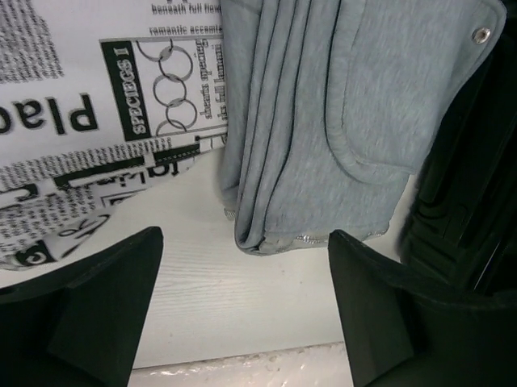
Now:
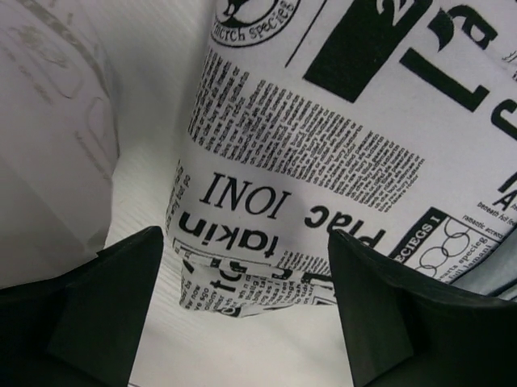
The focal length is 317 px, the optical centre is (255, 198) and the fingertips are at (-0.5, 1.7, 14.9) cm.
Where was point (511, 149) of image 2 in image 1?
out of view
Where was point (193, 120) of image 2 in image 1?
out of view
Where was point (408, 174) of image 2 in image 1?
[30, 22]
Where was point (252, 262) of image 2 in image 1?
out of view
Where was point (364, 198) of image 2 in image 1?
[23, 75]
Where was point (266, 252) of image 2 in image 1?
out of view
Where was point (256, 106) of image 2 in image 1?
out of view
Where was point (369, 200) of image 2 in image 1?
[30, 73]
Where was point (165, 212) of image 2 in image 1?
out of view
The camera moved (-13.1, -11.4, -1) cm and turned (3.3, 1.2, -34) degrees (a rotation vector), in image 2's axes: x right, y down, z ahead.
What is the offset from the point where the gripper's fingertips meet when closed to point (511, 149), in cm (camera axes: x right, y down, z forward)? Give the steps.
In image 1: out of view, so can't triangulate
Depth ~ 17.2 cm
Right of the camera ~ 14.2 cm
Down from the camera ~ -2.7 cm
Offset = (right, down, depth) - fingertips = (14.2, -2.7, 17.2) - (-0.5, 1.7, 14.9) = (14.7, -4.4, 2.3) cm
Between the fingers? no
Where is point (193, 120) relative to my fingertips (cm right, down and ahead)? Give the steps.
In image 1: out of view, so can't triangulate
Depth ~ 13.9 cm
Right of the camera = (x - centre x) * depth / focal length = (193 - 255) * 13.9 / 317 = -2.7 cm
Down from the camera = (y - centre y) * depth / focal length = (120 - 198) * 13.9 / 317 = -3.4 cm
Offset = (right, down, depth) - fingertips = (-2.7, -3.4, 13.9) - (-0.5, 1.7, 14.9) = (-2.2, -5.1, -1.0) cm
Between the fingers? no
